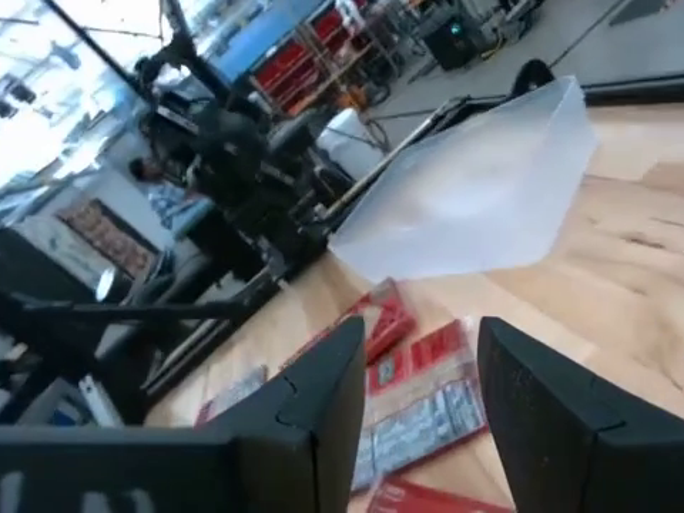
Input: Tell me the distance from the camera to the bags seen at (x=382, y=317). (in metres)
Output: Around 0.43m.
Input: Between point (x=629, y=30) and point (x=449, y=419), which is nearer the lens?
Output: Point (x=449, y=419).
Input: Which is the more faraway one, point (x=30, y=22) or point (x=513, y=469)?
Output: Point (x=30, y=22).
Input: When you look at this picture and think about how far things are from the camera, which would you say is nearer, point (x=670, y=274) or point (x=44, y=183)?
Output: Point (x=670, y=274).
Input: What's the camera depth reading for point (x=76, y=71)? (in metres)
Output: Around 4.20m.
